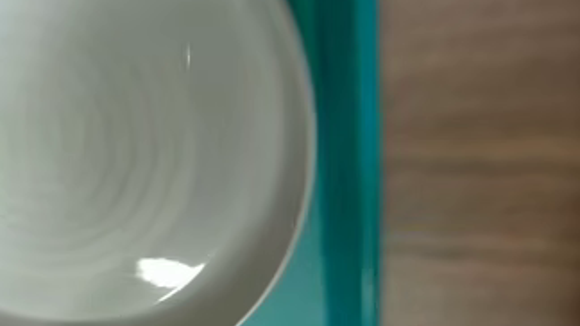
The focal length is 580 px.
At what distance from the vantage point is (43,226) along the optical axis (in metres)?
0.186

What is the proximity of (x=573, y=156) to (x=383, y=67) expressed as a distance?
6.3 centimetres

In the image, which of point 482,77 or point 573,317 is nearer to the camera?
point 482,77

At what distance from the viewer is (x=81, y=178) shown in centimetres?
18.1

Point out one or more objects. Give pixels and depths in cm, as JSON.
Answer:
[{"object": "grey plate", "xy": [18, 117], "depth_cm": 17.6}]

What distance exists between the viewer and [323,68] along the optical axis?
17.5 centimetres

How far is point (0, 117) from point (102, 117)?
35mm

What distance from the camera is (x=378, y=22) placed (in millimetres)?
177

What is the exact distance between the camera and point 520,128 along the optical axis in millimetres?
189

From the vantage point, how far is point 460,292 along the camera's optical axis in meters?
0.209

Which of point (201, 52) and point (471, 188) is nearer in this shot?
point (201, 52)

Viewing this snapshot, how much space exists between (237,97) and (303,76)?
2.0 centimetres

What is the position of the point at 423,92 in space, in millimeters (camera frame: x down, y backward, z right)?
(-21, -185, 38)

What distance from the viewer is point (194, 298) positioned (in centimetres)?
18.8

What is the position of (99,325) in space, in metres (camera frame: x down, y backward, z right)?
(0.057, -0.195, -0.067)

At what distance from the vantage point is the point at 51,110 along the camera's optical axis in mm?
175

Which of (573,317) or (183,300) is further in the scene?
(573,317)

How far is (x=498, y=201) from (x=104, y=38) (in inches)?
5.18
